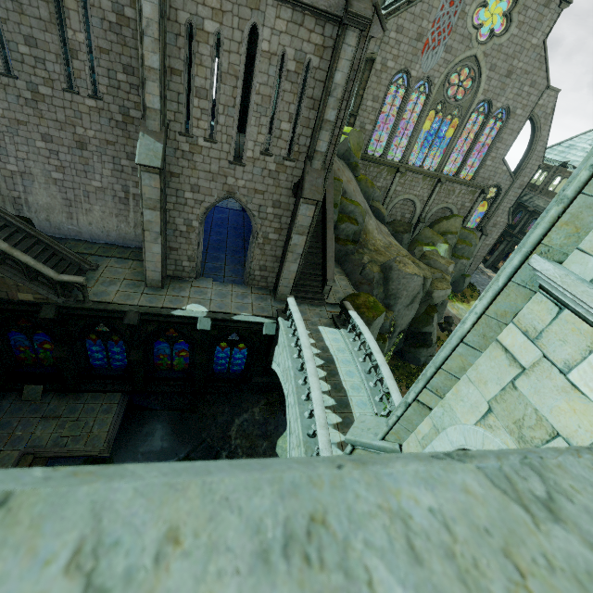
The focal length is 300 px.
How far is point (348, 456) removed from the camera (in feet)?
1.08

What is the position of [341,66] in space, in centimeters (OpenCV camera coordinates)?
(167, -857, 1104)

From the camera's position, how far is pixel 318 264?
1792 cm

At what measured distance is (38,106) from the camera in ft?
43.9

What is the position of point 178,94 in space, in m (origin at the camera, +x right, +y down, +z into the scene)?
(-4.49, -7.66, 11.27)

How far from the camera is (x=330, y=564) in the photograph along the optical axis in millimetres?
227

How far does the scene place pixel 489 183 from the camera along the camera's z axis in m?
32.4

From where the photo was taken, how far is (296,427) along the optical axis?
10961 mm

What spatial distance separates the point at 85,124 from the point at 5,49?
3.51 meters

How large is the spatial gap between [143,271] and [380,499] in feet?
57.6

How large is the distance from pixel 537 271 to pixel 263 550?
359 cm

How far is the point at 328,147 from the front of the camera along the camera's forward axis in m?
12.8

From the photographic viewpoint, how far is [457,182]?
102ft

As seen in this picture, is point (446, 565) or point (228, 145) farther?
point (228, 145)

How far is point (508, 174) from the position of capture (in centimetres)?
3206

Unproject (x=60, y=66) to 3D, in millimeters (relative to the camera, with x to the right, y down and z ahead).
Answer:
(-10159, -9919, 12773)

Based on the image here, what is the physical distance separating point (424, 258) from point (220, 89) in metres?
19.2

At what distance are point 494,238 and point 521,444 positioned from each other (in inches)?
1633

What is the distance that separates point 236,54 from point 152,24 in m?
2.76

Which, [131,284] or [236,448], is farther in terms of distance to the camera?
[236,448]

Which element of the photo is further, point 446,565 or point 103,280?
point 103,280

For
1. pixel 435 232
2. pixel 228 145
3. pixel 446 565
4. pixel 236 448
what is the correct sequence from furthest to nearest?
pixel 435 232
pixel 236 448
pixel 228 145
pixel 446 565

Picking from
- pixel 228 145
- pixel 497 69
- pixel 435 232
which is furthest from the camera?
pixel 435 232
